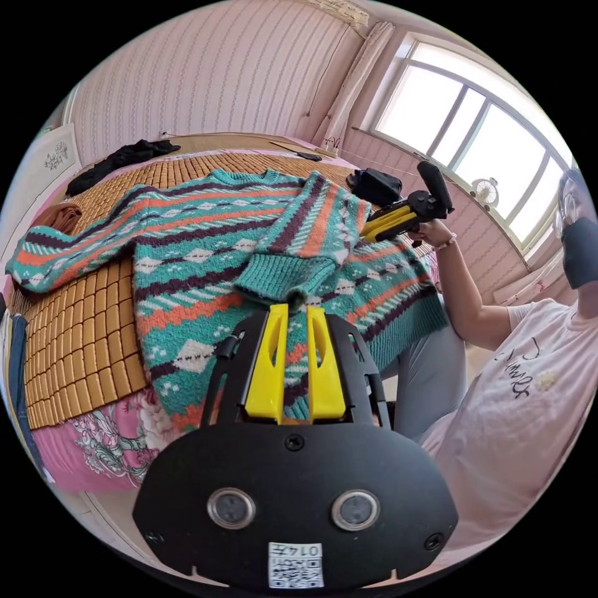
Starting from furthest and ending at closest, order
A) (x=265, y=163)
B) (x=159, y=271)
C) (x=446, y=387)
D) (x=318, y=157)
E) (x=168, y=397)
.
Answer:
1. (x=318, y=157)
2. (x=265, y=163)
3. (x=446, y=387)
4. (x=159, y=271)
5. (x=168, y=397)

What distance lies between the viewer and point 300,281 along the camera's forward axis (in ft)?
0.790

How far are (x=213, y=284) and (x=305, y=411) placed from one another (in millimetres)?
207

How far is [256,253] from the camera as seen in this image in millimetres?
269

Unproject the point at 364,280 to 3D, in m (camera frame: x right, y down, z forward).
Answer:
(0.120, -0.047, 0.318)

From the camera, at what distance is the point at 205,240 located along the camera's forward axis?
0.270 meters

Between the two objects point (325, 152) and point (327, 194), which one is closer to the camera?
point (327, 194)

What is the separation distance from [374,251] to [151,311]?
466mm

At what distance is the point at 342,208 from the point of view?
1.494ft

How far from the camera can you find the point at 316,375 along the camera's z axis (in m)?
0.075

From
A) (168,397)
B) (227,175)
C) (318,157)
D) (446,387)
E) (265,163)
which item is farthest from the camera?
(318,157)

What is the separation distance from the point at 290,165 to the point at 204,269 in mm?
839

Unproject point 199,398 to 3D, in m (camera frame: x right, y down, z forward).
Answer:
(-0.108, 0.100, 0.151)

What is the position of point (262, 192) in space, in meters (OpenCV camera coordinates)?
(-0.112, -0.329, 0.443)

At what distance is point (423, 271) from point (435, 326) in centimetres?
16.3

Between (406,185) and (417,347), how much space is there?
6.599ft

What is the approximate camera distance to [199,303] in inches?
8.19

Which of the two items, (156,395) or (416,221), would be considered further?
(416,221)

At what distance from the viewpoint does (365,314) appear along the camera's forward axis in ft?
0.938

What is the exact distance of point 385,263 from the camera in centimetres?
39.1

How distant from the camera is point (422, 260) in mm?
534

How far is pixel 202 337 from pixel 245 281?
91 mm
